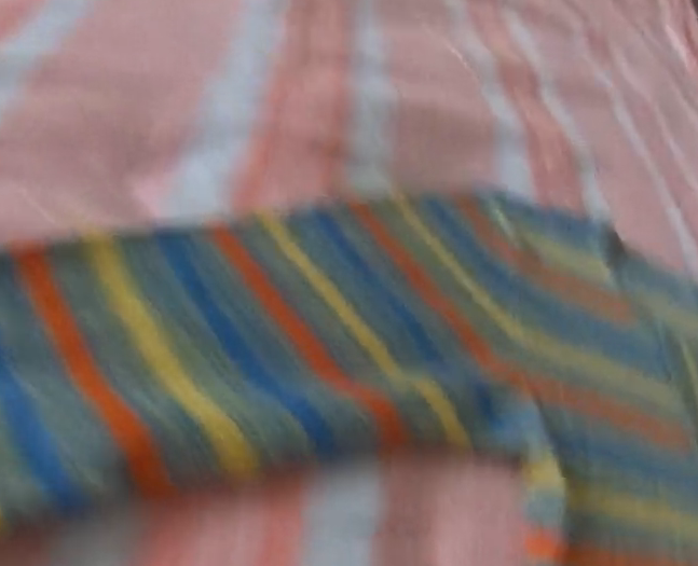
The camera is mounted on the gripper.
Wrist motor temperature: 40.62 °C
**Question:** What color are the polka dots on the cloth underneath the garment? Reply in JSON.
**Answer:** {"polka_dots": false, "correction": "The cloth underneath has stripes, not polka dots", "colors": ["pink", "red", "white"]}

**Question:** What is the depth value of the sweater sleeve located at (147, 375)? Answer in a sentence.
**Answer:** Seen from the camera, the sweater sleeve located at (147, 375) lies at a depth of 0.213 meters.

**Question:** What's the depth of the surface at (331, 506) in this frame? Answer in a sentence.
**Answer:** The distance from the camera to the surface at (331, 506) is 0.214 meters.

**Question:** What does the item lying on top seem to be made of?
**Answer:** Knitted fabric

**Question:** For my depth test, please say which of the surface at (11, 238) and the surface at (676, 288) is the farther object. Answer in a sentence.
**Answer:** Measured from the camera, the farther of the surface at (11, 238) and the surface at (676, 288) is the surface at (676, 288).

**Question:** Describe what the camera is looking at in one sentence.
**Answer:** A blurry view of a knitted-looking garment with grey, orange, yellow and blue stripes, its sleeve stretched out across a pink, red and white striped cloth.

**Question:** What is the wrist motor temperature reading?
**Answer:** 40.62 °C

